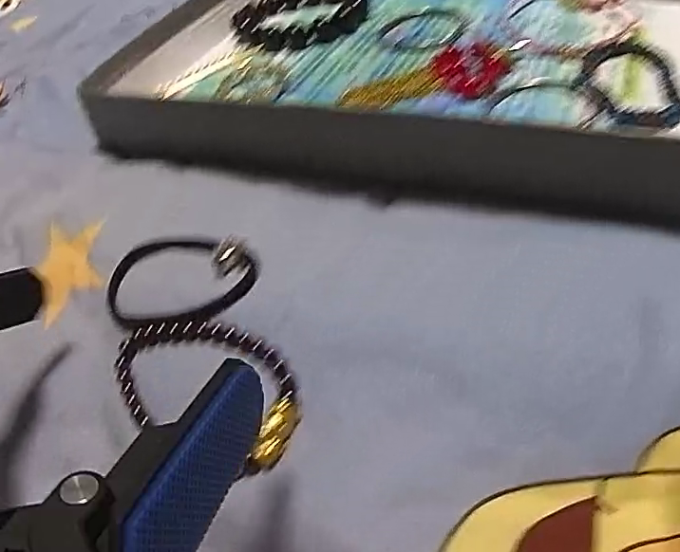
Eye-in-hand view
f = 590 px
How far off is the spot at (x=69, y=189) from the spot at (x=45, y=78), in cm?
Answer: roughly 17.0 centimetres
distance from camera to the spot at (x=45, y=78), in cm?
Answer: roughly 37.2 centimetres
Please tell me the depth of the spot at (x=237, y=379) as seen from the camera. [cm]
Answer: roughly 11.1 centimetres
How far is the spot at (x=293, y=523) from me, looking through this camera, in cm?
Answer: roughly 14.4 centimetres
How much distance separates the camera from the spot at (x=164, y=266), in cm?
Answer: roughly 21.2 centimetres
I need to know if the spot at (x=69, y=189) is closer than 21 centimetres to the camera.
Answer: no
